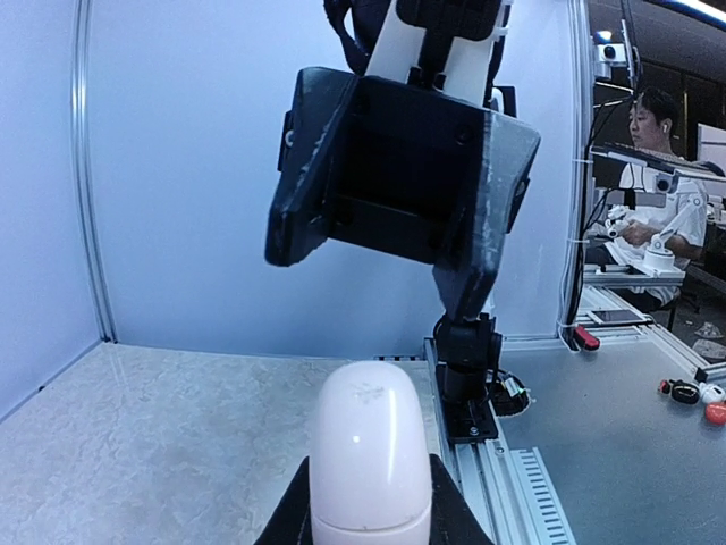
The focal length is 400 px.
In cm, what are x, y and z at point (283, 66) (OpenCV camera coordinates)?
(-14.8, -37.6, 65.3)

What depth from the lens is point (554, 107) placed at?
64.2 centimetres

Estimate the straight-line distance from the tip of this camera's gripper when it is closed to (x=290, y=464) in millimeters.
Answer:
419

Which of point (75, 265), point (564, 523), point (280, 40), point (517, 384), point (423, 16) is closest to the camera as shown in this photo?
point (423, 16)

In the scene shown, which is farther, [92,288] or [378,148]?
[92,288]

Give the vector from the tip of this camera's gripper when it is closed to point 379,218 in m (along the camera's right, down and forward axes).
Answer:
(0.004, -0.072, 0.058)

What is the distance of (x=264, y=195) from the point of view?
725mm

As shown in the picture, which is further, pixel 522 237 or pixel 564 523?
pixel 522 237

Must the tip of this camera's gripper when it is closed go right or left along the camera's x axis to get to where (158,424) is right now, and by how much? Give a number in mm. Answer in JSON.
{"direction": "left", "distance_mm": 308}

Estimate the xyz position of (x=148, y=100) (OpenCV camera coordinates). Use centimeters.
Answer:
(-43.7, -34.9, 67.8)

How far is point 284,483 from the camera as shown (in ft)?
1.392

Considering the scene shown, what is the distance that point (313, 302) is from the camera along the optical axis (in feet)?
2.555

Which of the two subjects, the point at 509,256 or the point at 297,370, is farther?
the point at 509,256

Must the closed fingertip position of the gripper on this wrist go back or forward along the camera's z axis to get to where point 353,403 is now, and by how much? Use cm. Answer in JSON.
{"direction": "back", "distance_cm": 1.7}

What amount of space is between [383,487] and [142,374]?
0.730 m

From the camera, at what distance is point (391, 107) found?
13.4 cm

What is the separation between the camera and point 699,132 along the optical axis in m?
3.160

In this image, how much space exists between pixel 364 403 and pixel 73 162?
92.4 cm

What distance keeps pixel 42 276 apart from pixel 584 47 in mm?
1133

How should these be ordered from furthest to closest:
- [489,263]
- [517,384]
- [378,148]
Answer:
[517,384] > [378,148] > [489,263]

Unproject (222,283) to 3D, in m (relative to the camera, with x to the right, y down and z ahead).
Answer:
(-0.286, 0.020, 0.779)

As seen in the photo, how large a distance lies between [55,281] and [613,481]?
1.011 m

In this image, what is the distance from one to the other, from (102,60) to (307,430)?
2.771 ft

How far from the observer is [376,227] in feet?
0.505

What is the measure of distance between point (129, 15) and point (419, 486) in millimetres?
953

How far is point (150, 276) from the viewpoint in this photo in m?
0.785

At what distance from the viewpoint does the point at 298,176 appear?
102 millimetres
